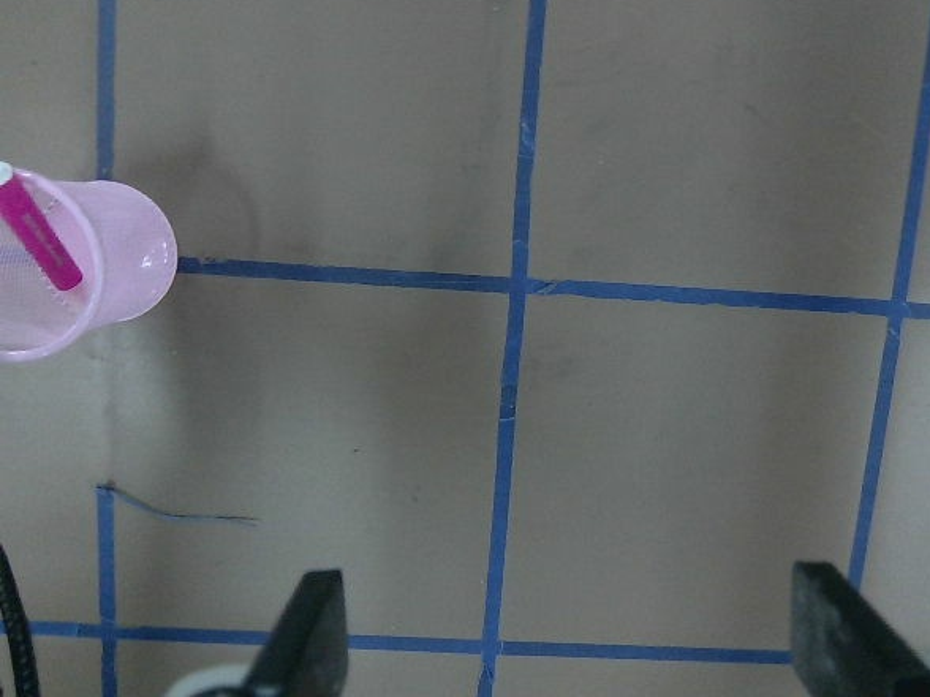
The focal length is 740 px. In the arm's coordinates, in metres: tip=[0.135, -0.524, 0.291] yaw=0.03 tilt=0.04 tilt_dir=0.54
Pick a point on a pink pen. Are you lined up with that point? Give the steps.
Pink pen: pixel (37, 237)
Spot straight below the gripper: (512, 368)
Error right in the picture ≈ -0.232 m
Error up in the picture ≈ 0.084 m
Picture right, in the arm's axes = (cos(yaw), sin(yaw)) = (cos(0.03), sin(0.03)) = (1.000, 0.030)
Picture up, in the arm's axes = (-sin(yaw), cos(yaw)) = (-0.030, 1.000)
Move = error right × picture right + error up × picture up = -0.232 × (1.000, 0.030) + 0.084 × (-0.030, 1.000) = (-0.235, 0.077) m
New position = tip + move = (0.135, -0.524) + (-0.235, 0.077) = (-0.100, -0.447) m
Distance to move = √((-0.235)² + 0.077²) = 0.247 m
Lined up (within 0.02 m)? 0.247 ≥ 0.02, so no
